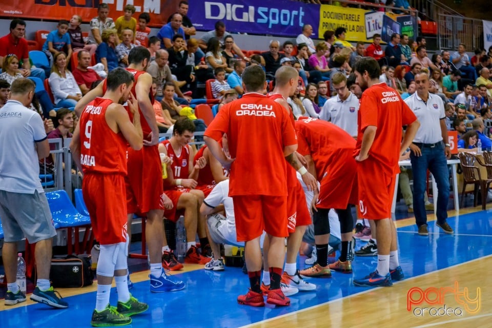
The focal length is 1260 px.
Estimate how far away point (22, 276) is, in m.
11.199
